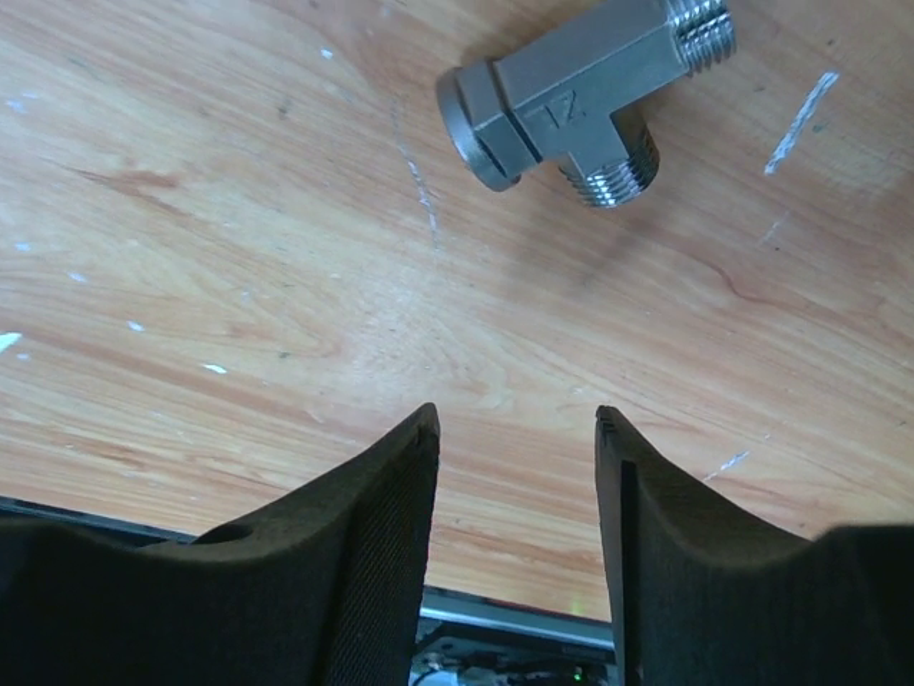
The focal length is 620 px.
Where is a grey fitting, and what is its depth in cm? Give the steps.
Location: (539, 105)
Edge pixels: (470, 167), (734, 48)
Apparent span = √((734 − 470)² + (167 − 48)²) = 290 px
Physical span ≈ 5.3 cm
Depth = focal length × physical span / apparent span = 620 × 5.3 / 290 = 11.3 cm
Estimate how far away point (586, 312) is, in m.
0.183
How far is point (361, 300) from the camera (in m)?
0.180
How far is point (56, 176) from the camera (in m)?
0.149
